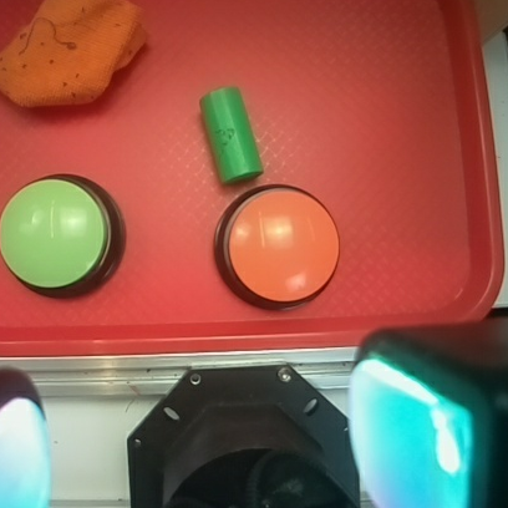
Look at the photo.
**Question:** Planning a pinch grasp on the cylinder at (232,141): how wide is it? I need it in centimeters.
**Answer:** Somewhere near 3 cm.

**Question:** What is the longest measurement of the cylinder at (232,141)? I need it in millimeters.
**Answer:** It's 64 mm long.

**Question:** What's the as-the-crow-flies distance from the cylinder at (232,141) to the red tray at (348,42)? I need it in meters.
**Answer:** Around 0.13 m.

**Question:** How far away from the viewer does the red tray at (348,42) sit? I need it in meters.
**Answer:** It's 0.31 m away.

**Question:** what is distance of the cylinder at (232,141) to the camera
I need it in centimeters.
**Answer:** It's 28 cm away.

